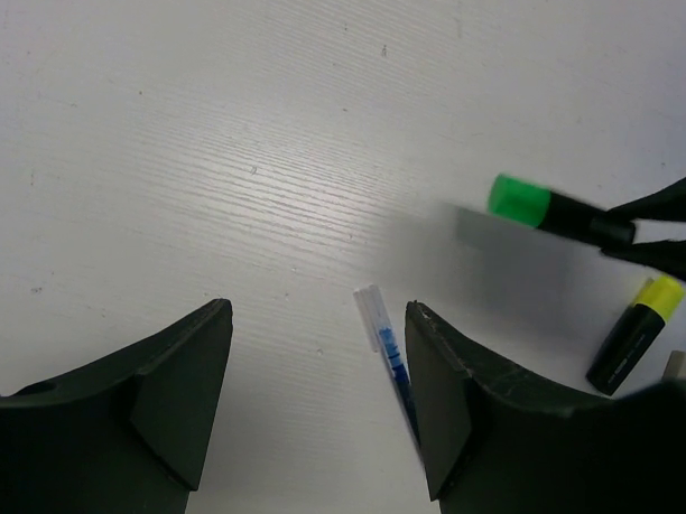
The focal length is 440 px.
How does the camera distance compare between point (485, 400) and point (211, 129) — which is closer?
point (485, 400)

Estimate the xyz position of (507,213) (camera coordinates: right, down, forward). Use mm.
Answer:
(99, -26, 267)

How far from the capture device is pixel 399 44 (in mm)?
310

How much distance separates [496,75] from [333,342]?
0.229 meters

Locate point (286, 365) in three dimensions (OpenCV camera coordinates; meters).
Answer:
(-0.036, 0.069, 0.280)

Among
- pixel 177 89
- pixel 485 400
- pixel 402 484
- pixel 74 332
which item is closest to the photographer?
pixel 485 400

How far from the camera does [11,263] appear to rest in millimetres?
241

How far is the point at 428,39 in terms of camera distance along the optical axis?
316mm

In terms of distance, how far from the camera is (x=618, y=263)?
0.353 meters

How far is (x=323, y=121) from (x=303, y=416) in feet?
0.634

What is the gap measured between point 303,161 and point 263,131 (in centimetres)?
3.1

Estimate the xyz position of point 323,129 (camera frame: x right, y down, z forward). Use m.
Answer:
(-0.013, -0.085, 0.292)

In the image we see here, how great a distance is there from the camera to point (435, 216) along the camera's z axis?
31.1 cm

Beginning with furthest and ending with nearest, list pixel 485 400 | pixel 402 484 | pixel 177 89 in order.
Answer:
pixel 402 484 → pixel 177 89 → pixel 485 400

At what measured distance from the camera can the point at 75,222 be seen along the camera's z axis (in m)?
0.250

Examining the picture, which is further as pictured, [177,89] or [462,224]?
[462,224]

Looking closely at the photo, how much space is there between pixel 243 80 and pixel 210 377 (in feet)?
0.708

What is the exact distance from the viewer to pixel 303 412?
282mm

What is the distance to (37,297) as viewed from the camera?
0.244m

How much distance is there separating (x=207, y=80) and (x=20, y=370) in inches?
7.98

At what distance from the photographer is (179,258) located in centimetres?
26.5

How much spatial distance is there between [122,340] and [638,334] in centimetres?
36.5

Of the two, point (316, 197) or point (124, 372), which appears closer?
point (124, 372)
